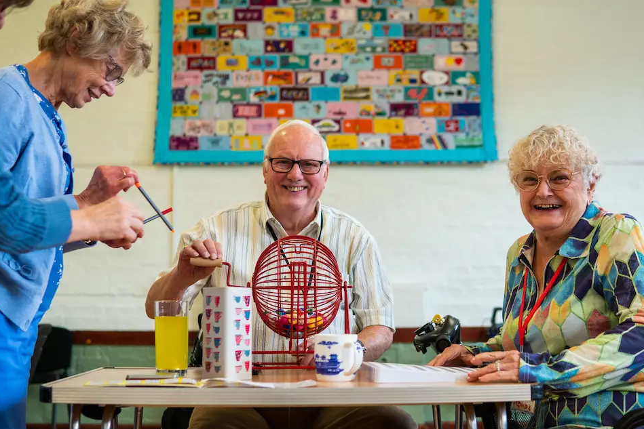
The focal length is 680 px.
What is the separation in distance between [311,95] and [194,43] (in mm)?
824

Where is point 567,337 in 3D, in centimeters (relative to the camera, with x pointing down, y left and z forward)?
(33, -66, 181)

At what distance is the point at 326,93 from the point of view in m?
4.30

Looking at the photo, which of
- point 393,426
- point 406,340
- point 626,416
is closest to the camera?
point 626,416

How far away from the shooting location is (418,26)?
434cm

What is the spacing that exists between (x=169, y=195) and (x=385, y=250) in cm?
141

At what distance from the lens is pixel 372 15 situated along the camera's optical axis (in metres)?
4.34

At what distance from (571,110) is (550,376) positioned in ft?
10.5

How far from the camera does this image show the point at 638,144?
171 inches

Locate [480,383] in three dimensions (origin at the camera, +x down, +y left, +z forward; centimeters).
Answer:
(37, -35, 149)

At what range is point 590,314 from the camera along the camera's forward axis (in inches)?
70.6

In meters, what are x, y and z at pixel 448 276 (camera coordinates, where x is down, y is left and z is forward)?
(0.39, -0.80, 4.29)

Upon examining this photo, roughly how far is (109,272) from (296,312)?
2792 millimetres

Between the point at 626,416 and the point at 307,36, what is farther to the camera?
the point at 307,36

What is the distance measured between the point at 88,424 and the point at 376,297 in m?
2.67

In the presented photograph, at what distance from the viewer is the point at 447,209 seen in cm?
431

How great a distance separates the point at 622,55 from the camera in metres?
4.39

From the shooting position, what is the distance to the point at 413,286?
418cm

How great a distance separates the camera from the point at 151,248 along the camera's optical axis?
4.29 metres

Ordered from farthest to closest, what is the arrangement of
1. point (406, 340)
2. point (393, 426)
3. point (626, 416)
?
point (406, 340)
point (393, 426)
point (626, 416)

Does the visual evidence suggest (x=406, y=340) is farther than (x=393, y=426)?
Yes

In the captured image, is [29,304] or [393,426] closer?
[29,304]

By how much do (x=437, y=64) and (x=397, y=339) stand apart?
1754mm
